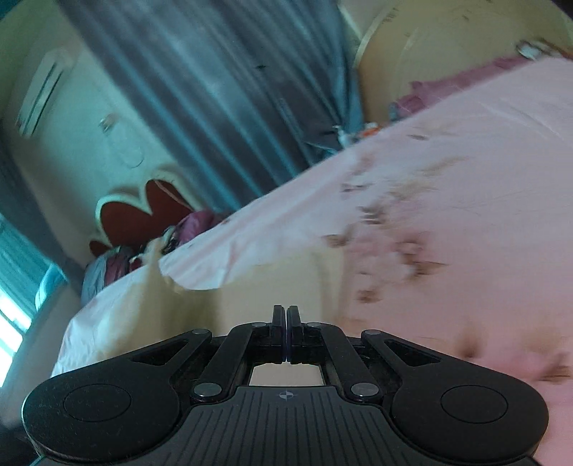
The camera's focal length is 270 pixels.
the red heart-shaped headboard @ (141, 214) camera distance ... 186.0cm.
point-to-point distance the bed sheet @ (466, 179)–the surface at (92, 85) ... 218.9cm.
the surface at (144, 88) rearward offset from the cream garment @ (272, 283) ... 90.9cm.
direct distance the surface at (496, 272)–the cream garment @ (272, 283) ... 25.0cm.
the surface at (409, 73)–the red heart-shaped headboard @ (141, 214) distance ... 207.7cm.
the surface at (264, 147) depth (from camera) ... 149.7cm.
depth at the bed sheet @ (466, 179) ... 25.2cm.
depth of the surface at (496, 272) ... 16.8cm.
